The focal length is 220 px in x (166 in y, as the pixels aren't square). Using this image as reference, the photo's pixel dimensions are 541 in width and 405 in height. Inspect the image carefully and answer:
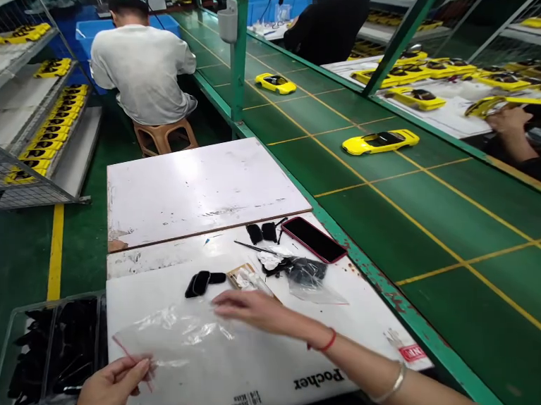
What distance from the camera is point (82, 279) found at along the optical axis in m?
1.03

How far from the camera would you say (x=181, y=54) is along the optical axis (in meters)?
1.09

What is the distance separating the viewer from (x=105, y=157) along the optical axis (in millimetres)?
1600

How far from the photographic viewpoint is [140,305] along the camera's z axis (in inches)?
16.98

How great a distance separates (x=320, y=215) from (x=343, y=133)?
530 millimetres

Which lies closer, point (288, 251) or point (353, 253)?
point (288, 251)

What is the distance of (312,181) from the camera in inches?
31.92

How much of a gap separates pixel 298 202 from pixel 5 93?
2138mm

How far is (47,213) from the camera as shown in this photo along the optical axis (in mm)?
1243

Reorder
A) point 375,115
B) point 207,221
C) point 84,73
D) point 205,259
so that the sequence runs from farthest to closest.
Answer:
point 84,73
point 375,115
point 207,221
point 205,259

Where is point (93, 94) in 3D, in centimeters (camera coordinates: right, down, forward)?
(-172.7, -145.2, 181.1)

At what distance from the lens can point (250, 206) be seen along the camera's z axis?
2.219ft

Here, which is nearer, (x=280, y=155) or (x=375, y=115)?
(x=280, y=155)

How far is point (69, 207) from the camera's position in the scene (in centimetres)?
133.6

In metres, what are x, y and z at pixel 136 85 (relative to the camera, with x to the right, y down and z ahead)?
(-0.682, -0.815, 1.004)

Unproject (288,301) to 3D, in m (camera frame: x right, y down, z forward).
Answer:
(0.037, 0.293, 0.513)

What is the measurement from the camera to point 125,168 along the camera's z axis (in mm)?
696

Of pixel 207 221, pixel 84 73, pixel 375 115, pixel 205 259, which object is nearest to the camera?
pixel 205 259

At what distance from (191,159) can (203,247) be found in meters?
0.45

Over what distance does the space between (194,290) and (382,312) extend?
425mm

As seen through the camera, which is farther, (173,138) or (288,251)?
(173,138)

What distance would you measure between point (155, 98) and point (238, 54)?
0.69m

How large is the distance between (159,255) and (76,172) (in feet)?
5.04
